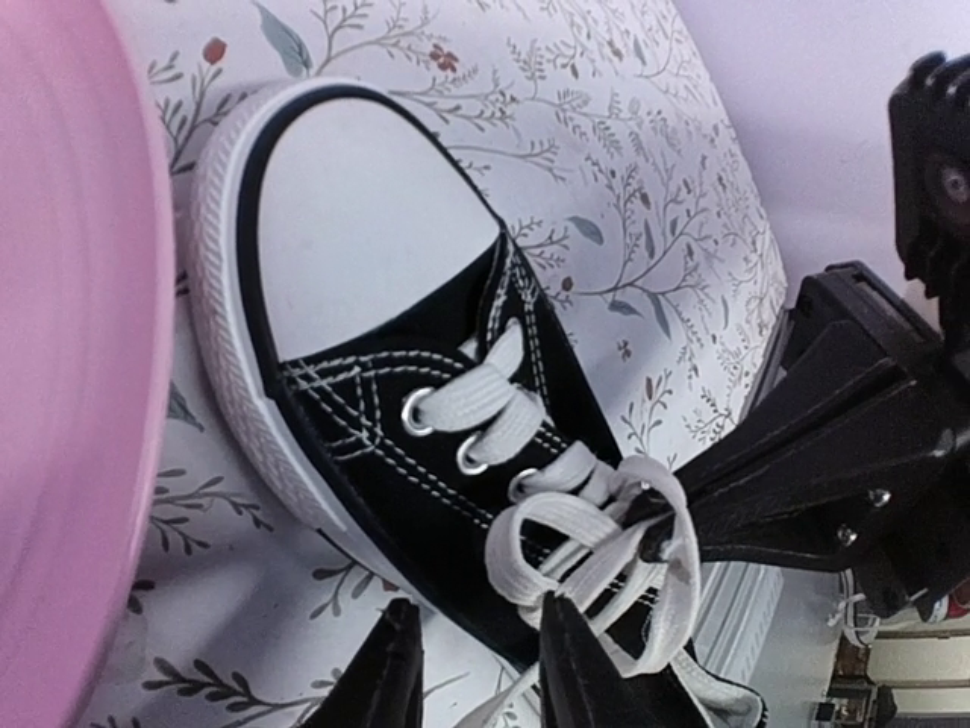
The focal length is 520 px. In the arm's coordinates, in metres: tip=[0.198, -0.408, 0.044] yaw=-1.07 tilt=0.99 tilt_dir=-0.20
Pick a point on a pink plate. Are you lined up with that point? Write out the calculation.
Pink plate: at (85, 205)
Spot straight below the gripper: (444, 609)
Error right in the picture ≈ -0.079 m
Error up in the picture ≈ 0.074 m
Picture right, in the arm's axes = (cos(yaw), sin(yaw)) = (cos(-1.07), sin(-1.07)) = (0.480, -0.877)
Picture up, in the arm's axes = (-sin(yaw), cos(yaw)) = (0.877, 0.480)
Move = error right × picture right + error up × picture up = -0.079 × (0.480, -0.877) + 0.074 × (0.877, 0.480) = (0.027, 0.105) m
New position = tip + move = (0.198, -0.408) + (0.027, 0.105) = (0.225, -0.303) m
Length of the move = √(0.027² + 0.105²) = 0.108 m
Lined up (within 0.02 m)? 0.108 ≥ 0.02, so no
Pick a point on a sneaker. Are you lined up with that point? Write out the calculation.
Sneaker: at (402, 390)
Spot straight below the gripper: (444, 609)
Error right in the picture ≈ -0.019 m
Error up in the picture ≈ 0.044 m
Picture right, in the arm's axes = (cos(yaw), sin(yaw)) = (cos(-1.07), sin(-1.07)) = (0.480, -0.877)
Picture up, in the arm's axes = (-sin(yaw), cos(yaw)) = (0.877, 0.480)
Move = error right × picture right + error up × picture up = -0.019 × (0.480, -0.877) + 0.044 × (0.877, 0.480) = (0.029, 0.038) m
New position = tip + move = (0.198, -0.408) + (0.029, 0.038) = (0.227, -0.370) m
Length of the move = √(0.029² + 0.038²) = 0.048 m
Lined up (within 0.02 m)? 0.048 ≥ 0.02, so no
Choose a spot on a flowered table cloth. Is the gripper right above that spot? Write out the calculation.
Flowered table cloth: at (578, 106)
Spot straight below the gripper: (444, 609)
Error right in the picture ≈ 0.101 m
Error up in the picture ≈ 0.206 m
Picture right, in the arm's axes = (cos(yaw), sin(yaw)) = (cos(-1.07), sin(-1.07)) = (0.480, -0.877)
Picture up, in the arm's axes = (-sin(yaw), cos(yaw)) = (0.877, 0.480)
Move = error right × picture right + error up × picture up = 0.101 × (0.480, -0.877) + 0.206 × (0.877, 0.480) = (0.229, 0.010) m
New position = tip + move = (0.198, -0.408) + (0.229, 0.010) = (0.427, -0.398) m
Length of the move = √(0.229² + 0.010²) = 0.229 m
Lined up (within 0.02 m)? 0.229 ≥ 0.02, so no
